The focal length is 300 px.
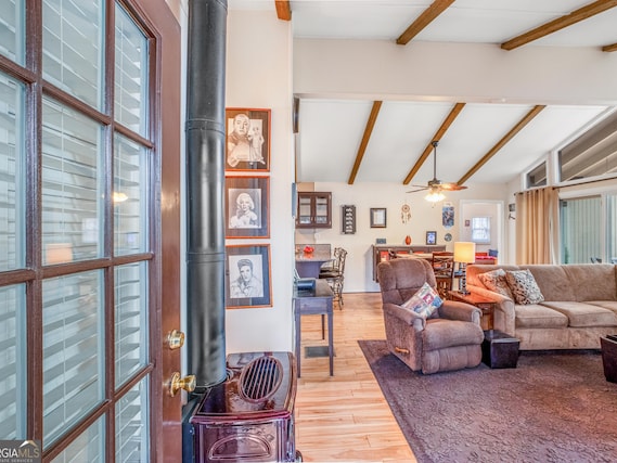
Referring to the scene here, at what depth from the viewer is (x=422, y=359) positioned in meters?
2.81

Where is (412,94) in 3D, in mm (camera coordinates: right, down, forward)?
(1114, -1450, 3194)

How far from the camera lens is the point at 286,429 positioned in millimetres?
1180

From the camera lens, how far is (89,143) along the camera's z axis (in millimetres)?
645

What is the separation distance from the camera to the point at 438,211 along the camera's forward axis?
6872 millimetres

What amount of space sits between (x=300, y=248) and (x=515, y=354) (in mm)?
4364

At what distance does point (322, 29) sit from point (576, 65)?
2803 millimetres

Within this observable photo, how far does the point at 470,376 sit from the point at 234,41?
11.4 feet

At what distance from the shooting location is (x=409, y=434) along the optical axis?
6.73 feet

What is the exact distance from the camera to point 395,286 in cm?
333

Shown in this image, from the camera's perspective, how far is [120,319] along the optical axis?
0.74 meters

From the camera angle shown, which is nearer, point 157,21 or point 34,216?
point 34,216

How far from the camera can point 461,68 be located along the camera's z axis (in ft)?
10.5

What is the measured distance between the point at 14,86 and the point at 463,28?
3540 mm

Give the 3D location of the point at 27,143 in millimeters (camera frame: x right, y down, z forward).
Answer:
(-438, -137, 492)

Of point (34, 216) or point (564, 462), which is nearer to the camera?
point (34, 216)

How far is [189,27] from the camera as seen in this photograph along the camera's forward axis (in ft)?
4.17

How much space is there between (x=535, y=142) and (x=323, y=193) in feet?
13.3

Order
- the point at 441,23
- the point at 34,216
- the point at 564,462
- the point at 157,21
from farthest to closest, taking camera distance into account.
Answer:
the point at 441,23 > the point at 564,462 > the point at 157,21 > the point at 34,216

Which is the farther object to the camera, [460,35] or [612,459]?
[460,35]

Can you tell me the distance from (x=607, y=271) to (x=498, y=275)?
1.54 metres

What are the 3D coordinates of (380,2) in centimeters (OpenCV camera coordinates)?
(59, -186, 246)

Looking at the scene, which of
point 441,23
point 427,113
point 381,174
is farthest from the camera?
point 381,174
